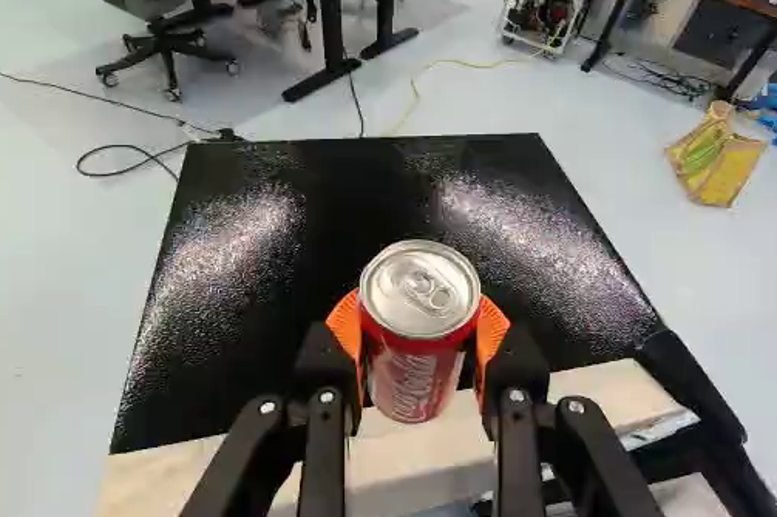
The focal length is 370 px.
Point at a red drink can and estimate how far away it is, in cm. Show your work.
Position in the image: (420, 286)
Edge pixels: (365, 331), (471, 331)
Size in pixels = 471 - 365 = 106 px
Actual size ≈ 4.8 cm
Depth = focal length * actual size / size in pixels = 370 * 4.8 / 106 = 16.8 cm
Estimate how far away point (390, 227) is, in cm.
40.4
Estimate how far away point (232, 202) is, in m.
0.399
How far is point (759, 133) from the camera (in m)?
2.407
